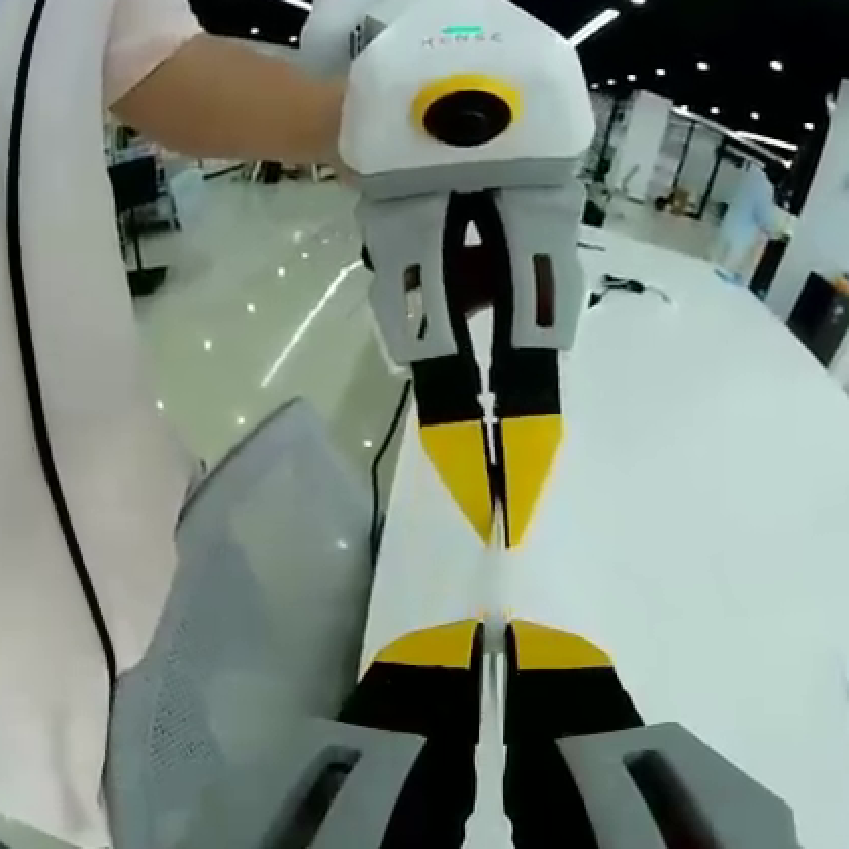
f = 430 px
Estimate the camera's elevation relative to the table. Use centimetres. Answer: about 37.2cm
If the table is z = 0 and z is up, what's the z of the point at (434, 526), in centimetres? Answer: about 0.0cm
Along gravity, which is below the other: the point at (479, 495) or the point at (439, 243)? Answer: the point at (479, 495)
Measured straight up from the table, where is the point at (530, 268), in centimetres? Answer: about 32.2cm
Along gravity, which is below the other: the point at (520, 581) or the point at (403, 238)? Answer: the point at (520, 581)
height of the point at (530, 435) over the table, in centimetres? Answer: about 27.9cm
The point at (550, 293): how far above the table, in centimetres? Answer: about 31.7cm
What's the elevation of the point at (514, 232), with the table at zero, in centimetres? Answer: about 33.2cm
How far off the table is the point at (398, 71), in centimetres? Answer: about 38.1cm
